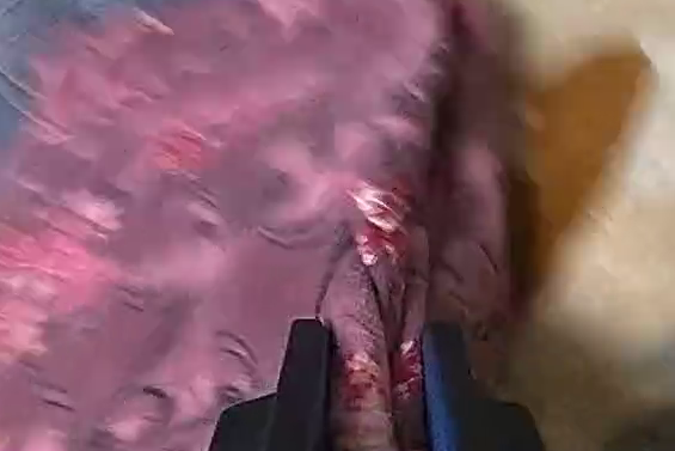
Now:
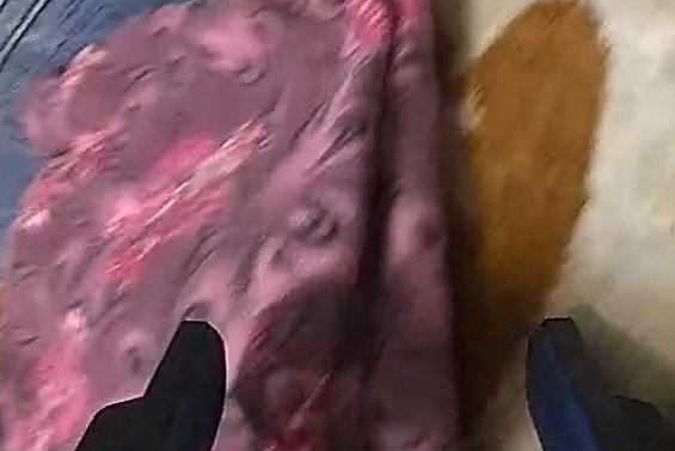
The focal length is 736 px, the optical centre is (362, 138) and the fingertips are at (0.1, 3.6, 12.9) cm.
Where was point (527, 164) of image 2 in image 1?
[586, 146]
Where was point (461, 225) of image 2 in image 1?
[520, 186]
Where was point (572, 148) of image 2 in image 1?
[624, 136]
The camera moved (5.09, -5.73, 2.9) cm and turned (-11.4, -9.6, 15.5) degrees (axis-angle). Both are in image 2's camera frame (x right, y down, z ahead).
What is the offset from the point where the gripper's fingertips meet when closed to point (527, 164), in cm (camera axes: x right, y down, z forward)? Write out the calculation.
In image 1: (586, 146)
Lens distortion: small
Without the rotation = (586, 146) rotated by (11.4, 9.6, -15.5) degrees = (709, -90)
Parallax in y = -90 - 164 = -254 px
Pixels from centre = -90 - 138 = -228 px
Depth = (focal length × move down - pixels from centre × move ahead) / parallax = (736 × (-5.73) - (-228) × 2.9) / (-254) = (-4217.28 - (-661.2)) / (-254) = -3556.08 / (-254) = 14.0 cm
Right of the camera = (x - centre x) × depth / focal length = (527 - 362) × 14.0 / 736 = 3.1 cm
Down from the camera = (y - centre y) × depth / focal length = (164 - 138) × 14.0 / 736 = 0.5 cm
From the fingertips = (right, down, depth) - fingertips = (3.1, 0.5, 14.0) - (0.1, 3.6, 12.9) = (3.0, -3.1, 1.1) cm
Between the fingers? no
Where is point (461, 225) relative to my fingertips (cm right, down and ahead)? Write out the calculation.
In image 1: (520, 186)
Lens distortion: small
Without the rotation = (520, 186) rotated by (11.4, 9.6, -15.5) degrees = (644, -26)
Parallax in y = -26 - 225 = -251 px
Pixels from centre = -26 - 138 = -164 px
Depth = (focal length × move down - pixels from centre × move ahead) / parallax = (736 × (-5.73) - (-164) × 2.9) / (-251) = (-4217.28 - (-475.6)) / (-251) = -3741.68 / (-251) = 14.9 cm
Right of the camera = (x - centre x) × depth / focal length = (461 - 362) × 14.9 / 736 = 2.0 cm
Down from the camera = (y - centre y) × depth / focal length = (225 - 138) × 14.9 / 736 = 1.8 cm
From the fingertips = (right, down, depth) - fingertips = (2.0, 1.8, 14.9) - (0.1, 3.6, 12.9) = (1.9, -1.8, 2.0) cm
Between the fingers? no
